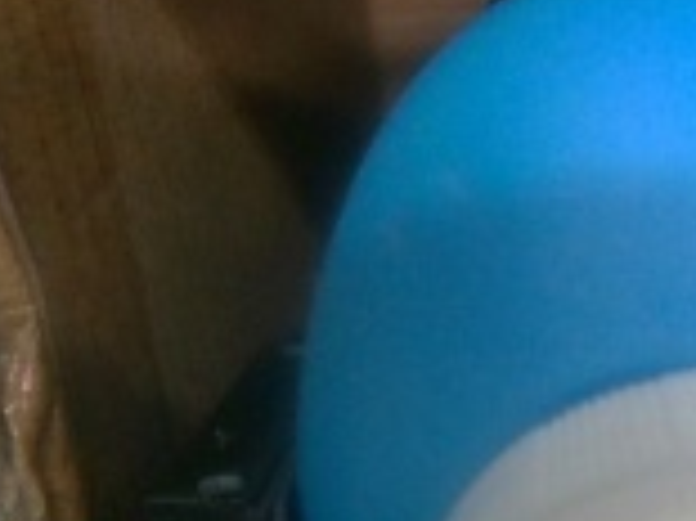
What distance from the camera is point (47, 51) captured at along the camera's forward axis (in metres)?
0.070

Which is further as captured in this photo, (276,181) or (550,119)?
(276,181)

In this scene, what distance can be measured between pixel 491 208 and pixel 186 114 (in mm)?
37

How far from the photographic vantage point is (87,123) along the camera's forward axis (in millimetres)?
75

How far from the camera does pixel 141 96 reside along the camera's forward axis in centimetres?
8.5

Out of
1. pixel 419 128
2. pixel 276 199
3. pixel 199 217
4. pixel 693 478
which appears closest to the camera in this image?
pixel 693 478

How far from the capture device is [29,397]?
6.6 centimetres

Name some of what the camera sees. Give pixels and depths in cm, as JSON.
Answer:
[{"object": "blue bottle", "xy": [675, 262], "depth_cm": 6.4}]

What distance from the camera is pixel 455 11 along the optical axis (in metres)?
0.215

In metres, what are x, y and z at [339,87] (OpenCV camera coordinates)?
(-0.001, -0.031, 0.179)

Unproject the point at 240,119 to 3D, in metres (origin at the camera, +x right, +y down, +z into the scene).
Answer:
(-0.011, -0.015, 0.110)

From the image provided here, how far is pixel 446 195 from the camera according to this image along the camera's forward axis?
2.76 inches

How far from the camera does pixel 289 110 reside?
0.139 m

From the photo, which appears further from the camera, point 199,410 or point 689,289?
point 199,410

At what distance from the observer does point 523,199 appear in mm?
67

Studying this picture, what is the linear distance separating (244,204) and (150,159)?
0.081ft
